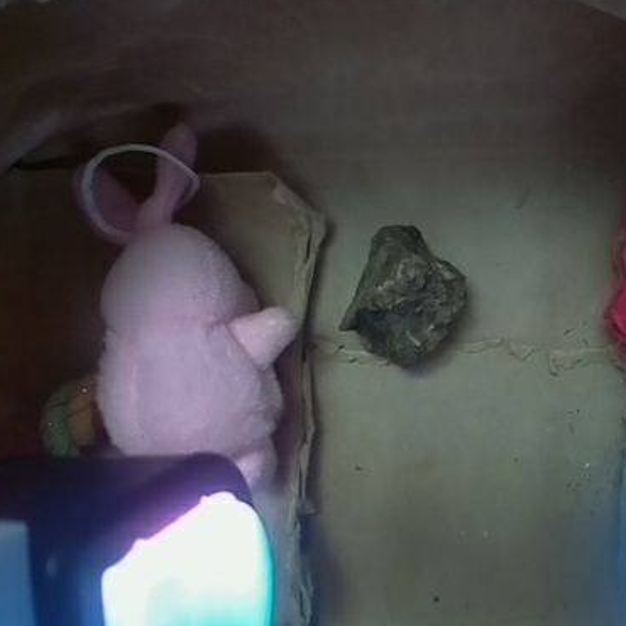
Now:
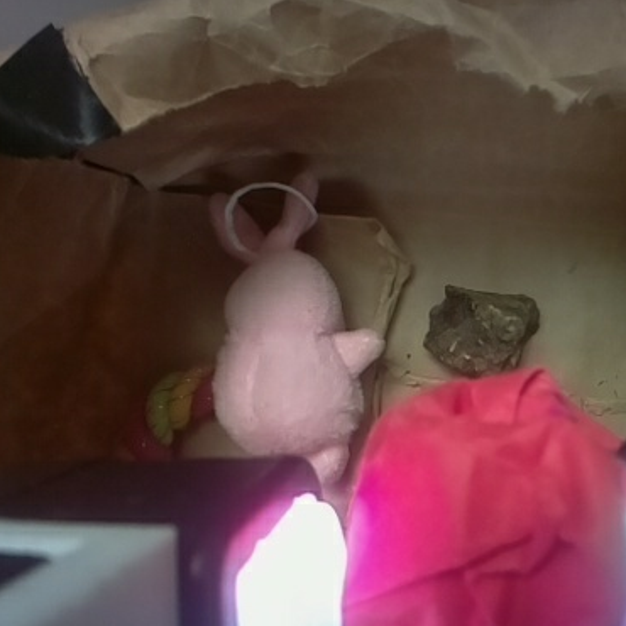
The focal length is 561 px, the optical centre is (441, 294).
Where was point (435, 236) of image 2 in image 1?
[354, 182]
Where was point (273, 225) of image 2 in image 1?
[147, 197]
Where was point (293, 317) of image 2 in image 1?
[174, 308]
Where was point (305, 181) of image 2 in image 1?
[178, 137]
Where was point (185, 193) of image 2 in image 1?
[50, 169]
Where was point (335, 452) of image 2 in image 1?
[255, 458]
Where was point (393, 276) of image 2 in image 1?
[306, 238]
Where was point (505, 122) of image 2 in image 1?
[411, 31]
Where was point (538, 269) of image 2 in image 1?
[481, 209]
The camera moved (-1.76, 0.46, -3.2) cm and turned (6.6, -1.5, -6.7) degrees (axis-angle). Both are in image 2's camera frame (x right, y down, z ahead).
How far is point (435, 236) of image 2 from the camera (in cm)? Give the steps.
Match in image 1: (354, 182)
Lens distortion: small
With the camera's turn undone = (354, 182) rotated by (-6.6, 1.5, 6.7) degrees = (380, 240)
Disparity in x = 380 − 435 = -55 px
Pixels from centre = 380 − 441 = -61 px
Depth = (focal length × move right − pixels from centre × move ahead) ÷ disparity = (561 × (-1.76) − (-61) × (-3.2)) ÷ (-55) = (-987.36 − 195.2) ÷ (-55) = -1182.56 ÷ (-55) = 21.5 cm
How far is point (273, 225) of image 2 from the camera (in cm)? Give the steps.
Match in image 1: (147, 197)
Lens distortion: too large to triangulate
Estimated depth ≈ 19.5 cm
